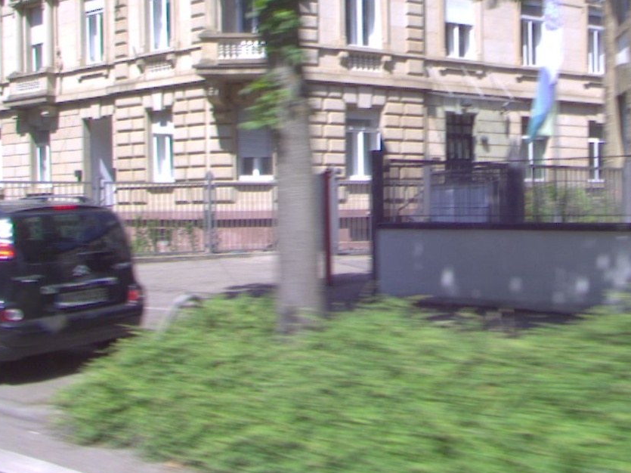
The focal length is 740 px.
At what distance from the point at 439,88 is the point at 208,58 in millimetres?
6826

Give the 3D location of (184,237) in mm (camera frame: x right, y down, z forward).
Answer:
(-3568, 27, 21607)

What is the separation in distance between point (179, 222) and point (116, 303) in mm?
11775

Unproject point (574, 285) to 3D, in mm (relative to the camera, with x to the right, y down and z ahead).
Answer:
(3008, 556, 8294)

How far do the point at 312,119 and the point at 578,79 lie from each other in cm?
2107

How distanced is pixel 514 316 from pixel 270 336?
3713 millimetres

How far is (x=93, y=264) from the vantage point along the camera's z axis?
24.9 ft

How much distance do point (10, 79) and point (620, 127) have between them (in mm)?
21032

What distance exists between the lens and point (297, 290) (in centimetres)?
564

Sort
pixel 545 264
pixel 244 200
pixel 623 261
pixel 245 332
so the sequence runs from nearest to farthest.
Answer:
pixel 245 332 → pixel 623 261 → pixel 545 264 → pixel 244 200

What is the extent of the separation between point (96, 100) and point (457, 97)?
11211mm

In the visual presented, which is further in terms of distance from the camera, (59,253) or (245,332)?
(59,253)

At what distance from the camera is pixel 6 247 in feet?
23.6

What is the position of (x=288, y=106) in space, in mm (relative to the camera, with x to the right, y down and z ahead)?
(-190, -941, 5652)

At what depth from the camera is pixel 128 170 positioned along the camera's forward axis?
23.1 meters

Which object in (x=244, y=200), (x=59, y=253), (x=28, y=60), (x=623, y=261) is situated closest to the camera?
(x=59, y=253)

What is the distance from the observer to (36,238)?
287 inches

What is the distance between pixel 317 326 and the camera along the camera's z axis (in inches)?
223

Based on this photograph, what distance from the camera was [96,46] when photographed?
25.0m

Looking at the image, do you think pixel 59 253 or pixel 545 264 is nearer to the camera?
pixel 59 253

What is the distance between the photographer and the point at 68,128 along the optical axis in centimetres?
2531

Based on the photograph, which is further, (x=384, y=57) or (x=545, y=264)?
(x=384, y=57)

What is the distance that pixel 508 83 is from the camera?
2318cm
